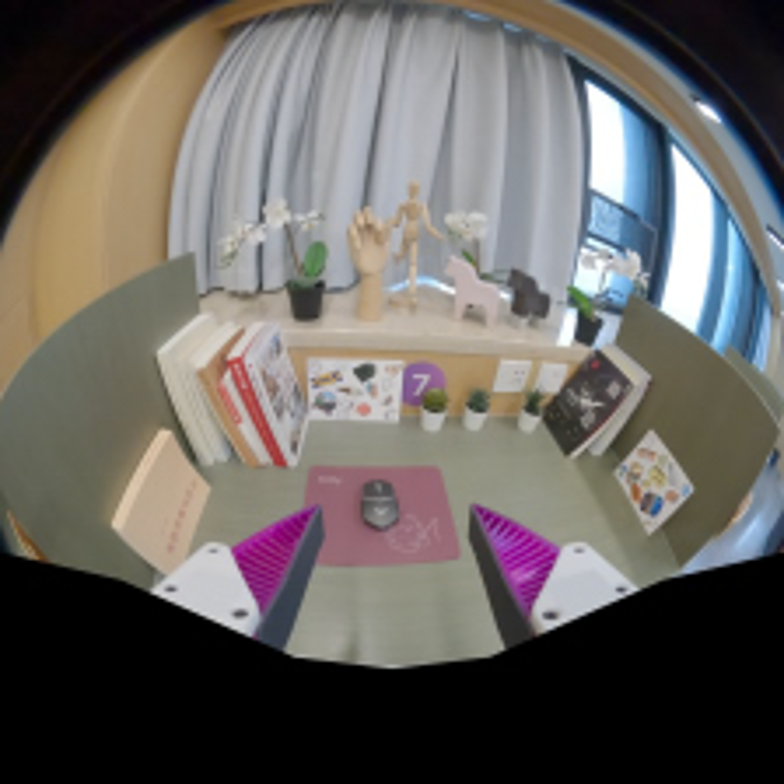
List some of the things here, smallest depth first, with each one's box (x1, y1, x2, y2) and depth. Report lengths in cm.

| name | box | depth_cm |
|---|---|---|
| book | [112, 430, 210, 574] | 36.0 |
| book | [189, 322, 270, 466] | 44.6 |
| book | [220, 371, 273, 466] | 47.1 |
| maroon mouse pad | [304, 466, 458, 567] | 48.7 |
| black computer mouse | [360, 480, 399, 528] | 49.0 |
| book | [158, 315, 217, 466] | 51.3 |
| book | [242, 322, 308, 466] | 53.2 |
| wooden hand model | [346, 206, 392, 322] | 58.4 |
| book | [588, 343, 651, 455] | 58.7 |
| white potted orchid | [220, 200, 329, 322] | 60.7 |
| wooden mannequin figure | [388, 182, 444, 308] | 64.6 |
| book | [542, 350, 634, 458] | 65.7 |
| white horse figurine | [444, 256, 500, 326] | 68.2 |
| sticker sheet | [308, 357, 402, 424] | 68.7 |
| small potted plant | [420, 388, 448, 430] | 69.1 |
| small potted plant | [567, 287, 602, 346] | 69.6 |
| small potted plant | [462, 388, 490, 430] | 70.1 |
| small potted plant | [518, 388, 542, 434] | 70.5 |

